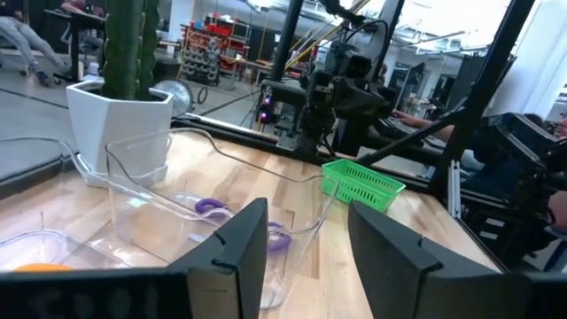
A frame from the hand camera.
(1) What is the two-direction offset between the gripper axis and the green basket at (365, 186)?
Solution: Right: 12.7 centimetres, down: 15.5 centimetres
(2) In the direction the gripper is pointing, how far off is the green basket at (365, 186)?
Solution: Roughly 36.1 centimetres
